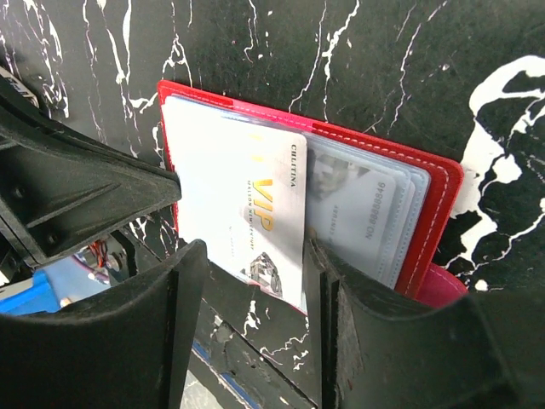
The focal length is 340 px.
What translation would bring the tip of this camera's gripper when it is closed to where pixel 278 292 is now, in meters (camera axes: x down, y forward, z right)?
(0.028, 0.028, 0.011)

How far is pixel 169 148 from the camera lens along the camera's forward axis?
0.195m

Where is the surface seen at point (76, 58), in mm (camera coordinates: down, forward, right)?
(-110, 243, -144)

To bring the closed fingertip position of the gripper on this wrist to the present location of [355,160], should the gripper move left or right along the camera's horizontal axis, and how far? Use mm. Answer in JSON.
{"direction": "right", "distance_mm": 38}

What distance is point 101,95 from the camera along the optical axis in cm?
23.9

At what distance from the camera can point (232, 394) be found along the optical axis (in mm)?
293

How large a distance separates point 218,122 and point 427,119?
0.091m

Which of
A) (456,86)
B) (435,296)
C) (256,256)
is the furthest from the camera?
(256,256)

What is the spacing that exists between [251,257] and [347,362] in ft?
0.346

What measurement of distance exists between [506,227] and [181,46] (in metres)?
0.162

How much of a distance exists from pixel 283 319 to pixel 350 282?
0.121 meters

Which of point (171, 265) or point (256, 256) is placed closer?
point (171, 265)

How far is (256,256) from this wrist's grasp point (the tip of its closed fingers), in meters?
0.028

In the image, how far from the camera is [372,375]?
0.209ft

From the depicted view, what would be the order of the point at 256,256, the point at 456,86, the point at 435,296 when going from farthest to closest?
the point at 256,256, the point at 435,296, the point at 456,86

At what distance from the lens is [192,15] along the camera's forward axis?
0.156 m

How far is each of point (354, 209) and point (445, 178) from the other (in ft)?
0.112

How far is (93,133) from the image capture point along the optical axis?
0.271 meters

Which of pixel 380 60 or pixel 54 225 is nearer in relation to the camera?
pixel 380 60

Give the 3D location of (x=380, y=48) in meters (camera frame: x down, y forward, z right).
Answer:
(-0.053, 0.110, 0.035)

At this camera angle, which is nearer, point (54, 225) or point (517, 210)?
point (517, 210)

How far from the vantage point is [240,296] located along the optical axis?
22.3 centimetres

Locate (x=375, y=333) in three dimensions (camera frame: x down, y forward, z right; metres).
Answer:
(0.022, 0.059, 0.018)

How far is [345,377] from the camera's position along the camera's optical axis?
0.264 ft

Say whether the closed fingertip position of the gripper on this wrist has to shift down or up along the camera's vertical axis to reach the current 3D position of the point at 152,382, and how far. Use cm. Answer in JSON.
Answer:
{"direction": "down", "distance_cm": 2.4}

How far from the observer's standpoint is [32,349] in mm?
43
